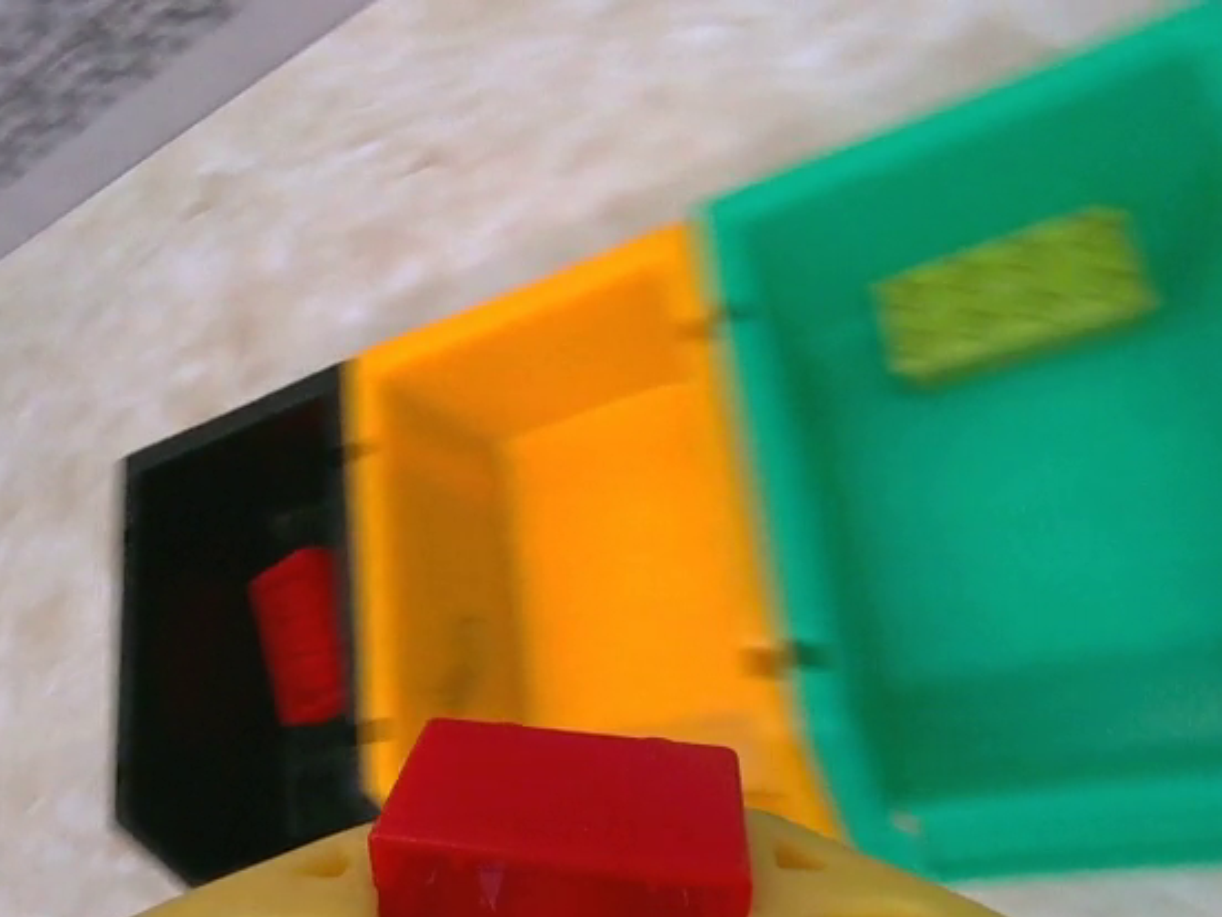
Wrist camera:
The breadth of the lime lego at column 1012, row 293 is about 3.4 centimeters.
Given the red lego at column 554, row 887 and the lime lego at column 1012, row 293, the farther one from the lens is the lime lego.
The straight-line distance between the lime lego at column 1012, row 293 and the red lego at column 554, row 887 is 24.1 centimeters.
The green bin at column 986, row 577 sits 24.9 centimeters from the camera.
